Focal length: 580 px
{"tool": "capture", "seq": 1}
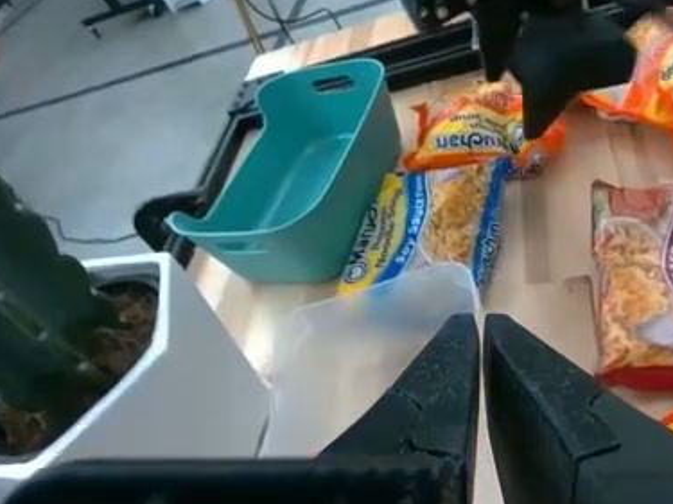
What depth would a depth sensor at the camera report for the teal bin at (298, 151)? 23.4in, roughly.
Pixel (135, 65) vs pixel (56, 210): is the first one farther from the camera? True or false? true
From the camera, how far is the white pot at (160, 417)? 11.8in or so.
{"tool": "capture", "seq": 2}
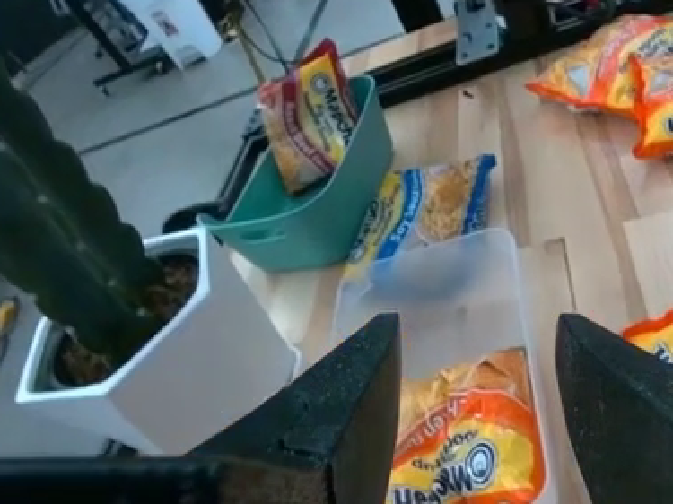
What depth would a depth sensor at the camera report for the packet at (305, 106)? Somewhere near 23.1in.
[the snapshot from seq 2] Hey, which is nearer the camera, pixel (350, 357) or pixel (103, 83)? Pixel (350, 357), I think.
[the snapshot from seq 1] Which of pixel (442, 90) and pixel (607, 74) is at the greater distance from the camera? Pixel (442, 90) lies farther out.
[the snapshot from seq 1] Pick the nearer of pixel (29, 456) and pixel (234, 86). It's pixel (29, 456).
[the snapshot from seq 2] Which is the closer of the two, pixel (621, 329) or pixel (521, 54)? Pixel (621, 329) is the nearer one.
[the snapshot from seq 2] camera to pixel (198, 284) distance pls 14.2in from the camera.
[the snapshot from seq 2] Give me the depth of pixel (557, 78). It's about 20.5in away.
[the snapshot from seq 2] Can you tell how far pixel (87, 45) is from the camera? Approximately 223.8in.
